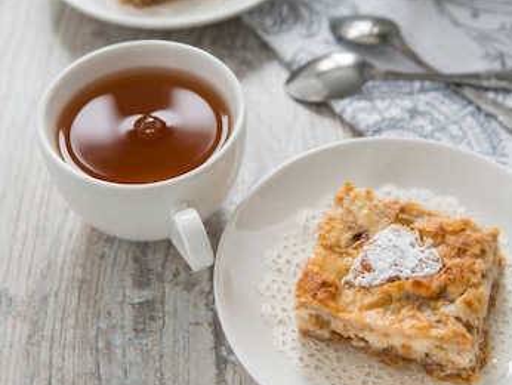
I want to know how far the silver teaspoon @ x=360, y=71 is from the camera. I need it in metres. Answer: 0.815 m.
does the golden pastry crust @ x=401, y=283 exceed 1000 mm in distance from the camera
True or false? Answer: False.
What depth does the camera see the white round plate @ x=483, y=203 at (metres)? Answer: Around 0.721 m.
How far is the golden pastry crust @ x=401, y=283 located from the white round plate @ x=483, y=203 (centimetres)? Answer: About 8.2 cm.
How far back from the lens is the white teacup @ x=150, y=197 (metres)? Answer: Roughly 0.674 m.
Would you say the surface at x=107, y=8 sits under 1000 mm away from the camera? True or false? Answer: True.
